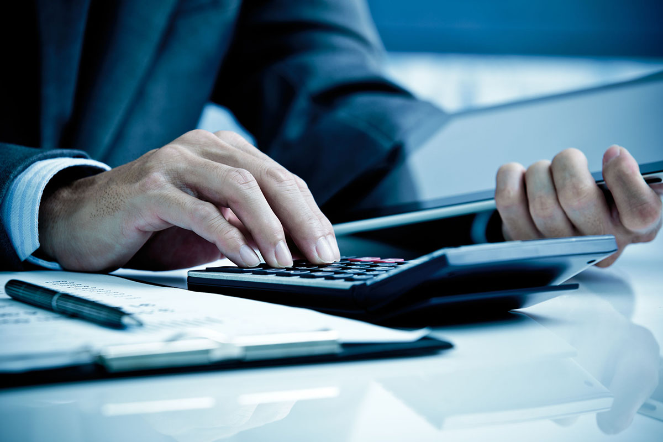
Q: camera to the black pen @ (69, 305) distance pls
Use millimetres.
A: about 281mm
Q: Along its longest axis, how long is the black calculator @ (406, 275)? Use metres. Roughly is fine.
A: about 0.19m
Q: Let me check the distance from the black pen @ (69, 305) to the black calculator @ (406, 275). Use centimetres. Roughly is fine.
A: about 15cm
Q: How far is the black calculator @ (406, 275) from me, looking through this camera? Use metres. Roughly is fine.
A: about 0.27m
